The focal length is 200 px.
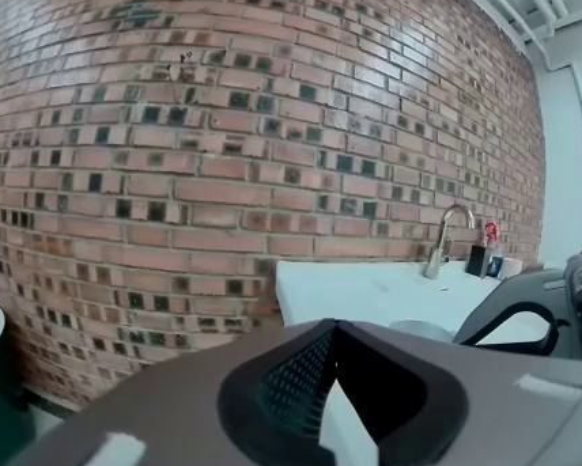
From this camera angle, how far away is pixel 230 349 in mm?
79

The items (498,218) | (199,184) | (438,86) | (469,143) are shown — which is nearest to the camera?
(199,184)

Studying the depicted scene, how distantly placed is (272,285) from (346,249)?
9.06 inches

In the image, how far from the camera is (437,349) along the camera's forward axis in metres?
0.060

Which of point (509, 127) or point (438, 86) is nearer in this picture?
point (438, 86)

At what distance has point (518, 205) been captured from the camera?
716 millimetres

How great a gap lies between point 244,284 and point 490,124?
123.4 cm

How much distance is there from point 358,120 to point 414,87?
0.939 feet

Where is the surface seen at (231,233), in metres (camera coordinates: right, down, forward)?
(-0.149, 0.001, 0.520)

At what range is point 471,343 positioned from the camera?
0.385ft

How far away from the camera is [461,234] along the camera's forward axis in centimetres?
65.1

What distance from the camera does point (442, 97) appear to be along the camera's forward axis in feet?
1.798

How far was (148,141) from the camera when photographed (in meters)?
0.454

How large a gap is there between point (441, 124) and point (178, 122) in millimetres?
847

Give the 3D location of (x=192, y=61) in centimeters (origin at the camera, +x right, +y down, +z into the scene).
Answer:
(-28.4, -44.0, 43.3)

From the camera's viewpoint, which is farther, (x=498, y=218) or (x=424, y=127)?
(x=498, y=218)

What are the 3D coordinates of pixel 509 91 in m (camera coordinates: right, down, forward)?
(1.224, -0.831, 0.605)

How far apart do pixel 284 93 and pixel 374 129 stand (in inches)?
11.08

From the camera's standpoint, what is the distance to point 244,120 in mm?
481

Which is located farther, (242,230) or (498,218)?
(498,218)

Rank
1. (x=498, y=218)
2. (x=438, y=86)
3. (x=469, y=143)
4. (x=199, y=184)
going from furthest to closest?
(x=498, y=218), (x=469, y=143), (x=438, y=86), (x=199, y=184)

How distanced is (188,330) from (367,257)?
0.561 metres

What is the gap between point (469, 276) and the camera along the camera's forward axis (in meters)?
0.591
